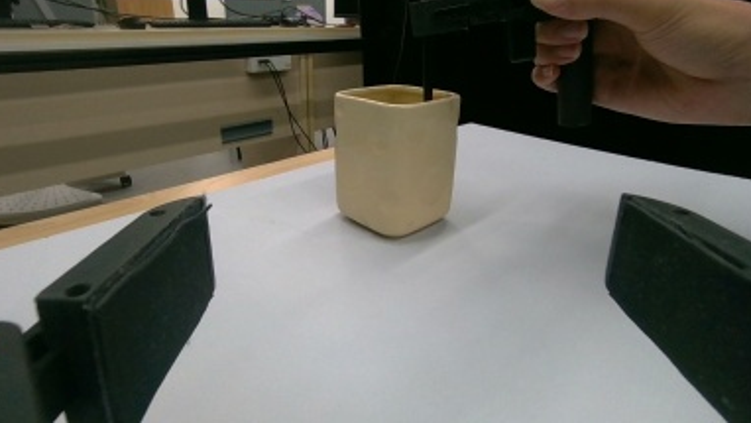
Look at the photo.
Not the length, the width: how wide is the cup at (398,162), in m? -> 0.096
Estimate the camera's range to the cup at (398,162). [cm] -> 31.4
